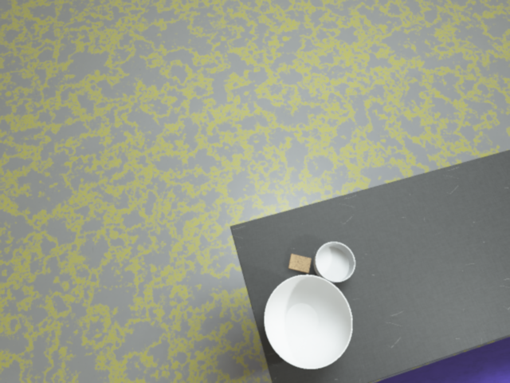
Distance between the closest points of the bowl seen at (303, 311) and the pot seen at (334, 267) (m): 0.027
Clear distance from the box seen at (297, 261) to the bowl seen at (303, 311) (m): 0.054
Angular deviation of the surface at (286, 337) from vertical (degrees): 52
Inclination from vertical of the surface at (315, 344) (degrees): 50
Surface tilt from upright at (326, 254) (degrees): 90
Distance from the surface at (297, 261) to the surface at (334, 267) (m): 0.117
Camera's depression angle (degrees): 70
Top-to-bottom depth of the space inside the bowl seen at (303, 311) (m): 0.122
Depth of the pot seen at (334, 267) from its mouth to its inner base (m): 0.051
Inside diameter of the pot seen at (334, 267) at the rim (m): 0.115
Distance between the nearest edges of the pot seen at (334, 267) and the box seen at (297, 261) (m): 0.009
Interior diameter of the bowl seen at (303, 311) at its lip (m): 0.231
